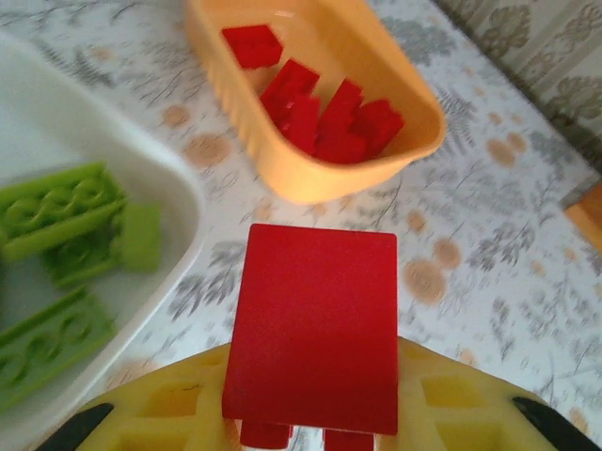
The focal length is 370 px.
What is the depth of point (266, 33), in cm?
33.0
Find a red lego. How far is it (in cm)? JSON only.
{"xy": [318, 287], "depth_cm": 7.2}
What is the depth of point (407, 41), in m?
0.461
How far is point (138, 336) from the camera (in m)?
0.212
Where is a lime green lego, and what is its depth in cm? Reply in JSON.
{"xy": [68, 331], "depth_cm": 19.1}
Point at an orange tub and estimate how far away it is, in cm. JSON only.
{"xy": [335, 37], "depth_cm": 37.1}
